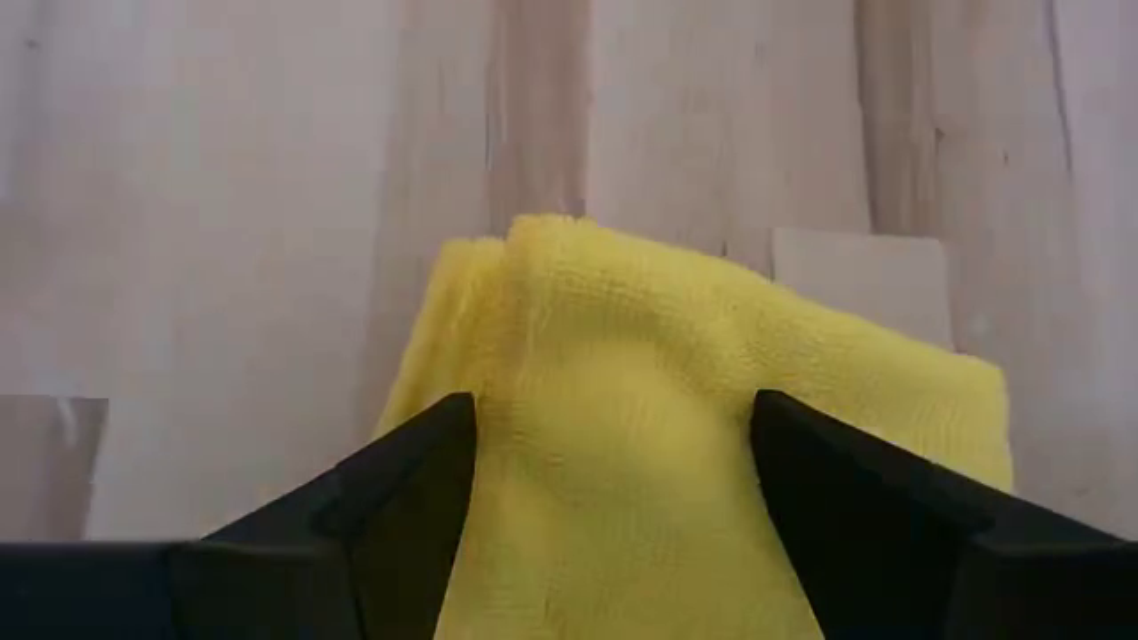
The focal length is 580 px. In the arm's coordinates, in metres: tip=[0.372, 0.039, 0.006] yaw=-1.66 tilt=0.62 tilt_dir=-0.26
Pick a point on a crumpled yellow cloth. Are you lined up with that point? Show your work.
Crumpled yellow cloth: pixel (692, 409)
Spot straight below the gripper: (622, 420)
Error right in the picture ≈ 0.014 m
Error up in the picture ≈ 0.002 m
Picture right, in the arm's axes = (cos(yaw), sin(yaw)) = (cos(-1.66), sin(-1.66)) = (-0.089, -0.996)
Picture up, in the arm's axes = (-sin(yaw), cos(yaw)) = (0.996, -0.089)
Move = error right · picture right + error up · picture up = 0.014 · (-0.089, -0.996) + 0.002 · (0.996, -0.089) = (0.001, -0.014) m
Target = tip + move = (0.372, 0.039) + (0.001, -0.014) = (0.373, 0.025) m
Distance to move = √(0.001² + (-0.014)²) = 0.014 m
Lined up (within 0.02 m)? 0.014 < 0.02, so yes
